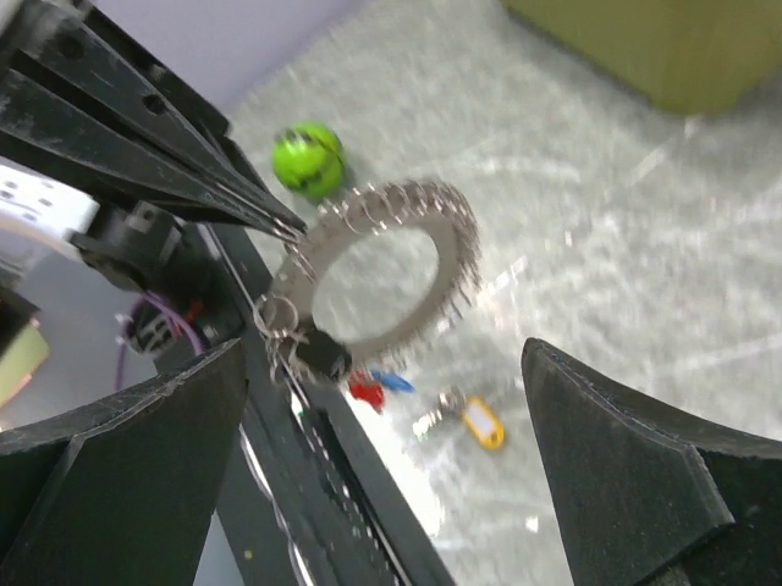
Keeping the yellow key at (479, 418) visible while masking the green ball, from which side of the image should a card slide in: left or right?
left
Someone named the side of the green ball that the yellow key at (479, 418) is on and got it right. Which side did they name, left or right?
right
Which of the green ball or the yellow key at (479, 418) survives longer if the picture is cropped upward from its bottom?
the green ball
